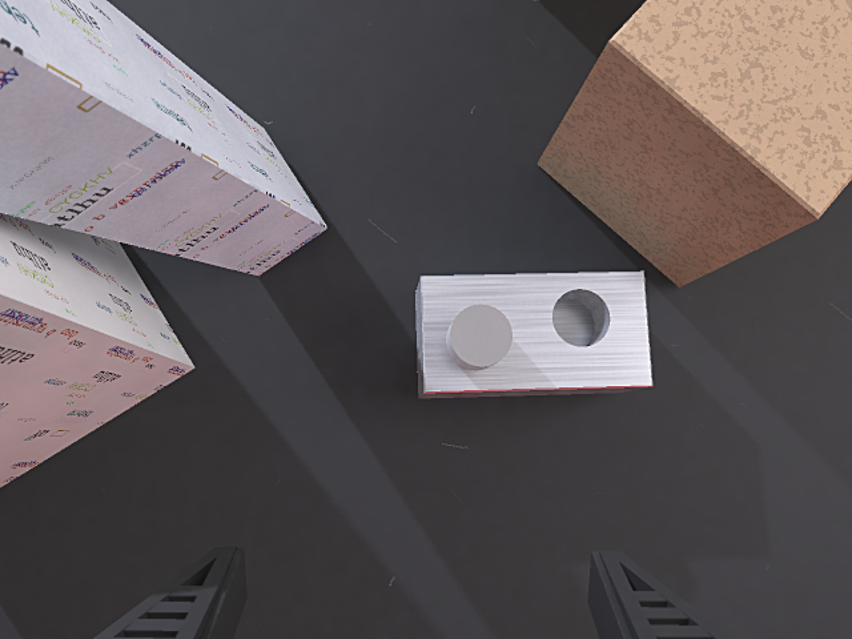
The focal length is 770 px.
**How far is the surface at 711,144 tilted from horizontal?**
90 deg

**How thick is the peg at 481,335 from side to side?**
1.7 cm

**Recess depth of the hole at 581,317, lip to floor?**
1.6 cm

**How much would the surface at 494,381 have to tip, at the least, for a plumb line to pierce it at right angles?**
0 deg

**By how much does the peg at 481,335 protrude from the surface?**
1.3 cm

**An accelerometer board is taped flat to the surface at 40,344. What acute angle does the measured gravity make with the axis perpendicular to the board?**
90 deg

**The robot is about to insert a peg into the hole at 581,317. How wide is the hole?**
1.7 cm

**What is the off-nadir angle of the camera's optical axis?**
9 deg

